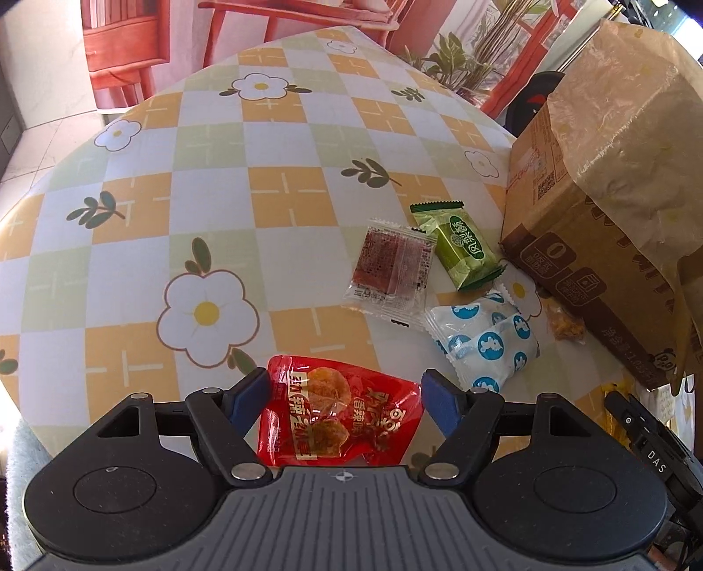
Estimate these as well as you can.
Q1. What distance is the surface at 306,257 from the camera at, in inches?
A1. About 7.8 in.

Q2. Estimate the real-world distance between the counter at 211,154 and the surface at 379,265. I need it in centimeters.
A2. About 14.8 cm.

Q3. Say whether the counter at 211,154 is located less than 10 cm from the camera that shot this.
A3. No.

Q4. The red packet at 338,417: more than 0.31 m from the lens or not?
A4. No.

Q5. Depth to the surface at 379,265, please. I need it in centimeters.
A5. About 20.8 cm.

